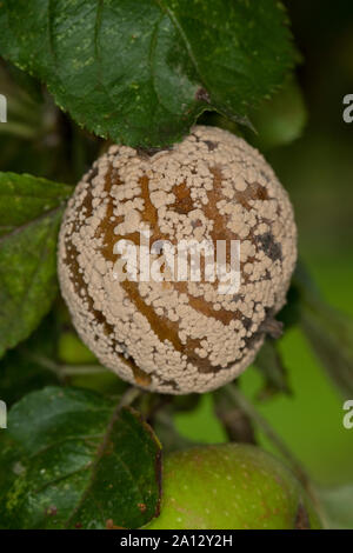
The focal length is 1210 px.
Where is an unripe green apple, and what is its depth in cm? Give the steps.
Position in the image: (231, 491)
Endpoints: (162, 485), (307, 499)
Apparent size = √((307 - 162)² + (499 - 485)²) = 146 px
Real size ≈ 4.3 cm
Distance = focal length · real size / apparent size = 1210 · 4.3 / 146 = 35.6 cm
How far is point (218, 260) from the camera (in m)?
0.321
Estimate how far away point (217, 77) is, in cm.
32.8
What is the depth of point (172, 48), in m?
0.324
